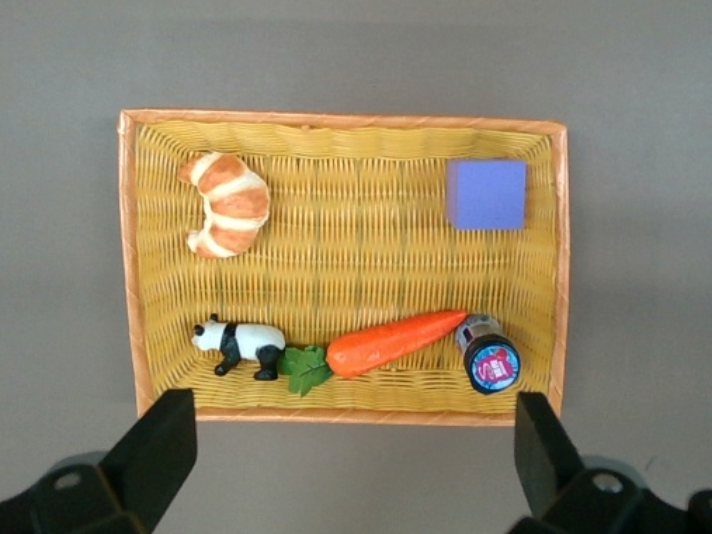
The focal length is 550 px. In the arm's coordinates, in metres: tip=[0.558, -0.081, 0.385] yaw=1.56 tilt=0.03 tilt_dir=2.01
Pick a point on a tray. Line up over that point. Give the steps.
Tray: pixel (132, 253)
Going straight down, the gripper lands at: (368, 252)
Gap right in the image ≈ -0.210 m
Gap up in the image ≈ 0.011 m
Image right, in the arm's axes = (cos(yaw), sin(yaw)) = (cos(1.56), sin(1.56)) = (0.011, 1.000)
Image up, in the arm's axes = (-sin(yaw), cos(yaw)) = (-1.000, 0.011)
Move = gap right · image right + gap up · image up = -0.210 · (0.011, 1.000) + 0.011 · (-1.000, 0.011) = (-0.013, -0.210) m
Target = tip + move = (0.558, -0.081) + (-0.013, -0.210) = (0.545, -0.291) m
Distance to move = √((-0.013)² + (-0.210)²) = 0.210 m
Lined up to begin with (within 0.02 m)? 0.210 ≥ 0.02, so no
